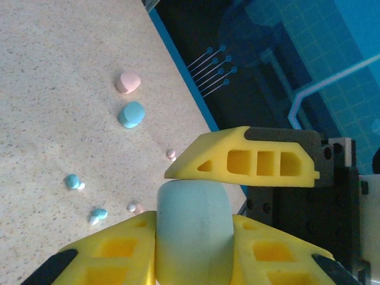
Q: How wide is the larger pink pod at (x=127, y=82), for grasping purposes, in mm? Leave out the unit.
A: 56
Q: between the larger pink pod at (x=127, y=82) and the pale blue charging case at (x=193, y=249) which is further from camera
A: larger pink pod
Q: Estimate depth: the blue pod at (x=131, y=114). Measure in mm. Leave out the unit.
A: 449
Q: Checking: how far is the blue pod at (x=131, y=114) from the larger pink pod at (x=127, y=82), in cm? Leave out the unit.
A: 7.6
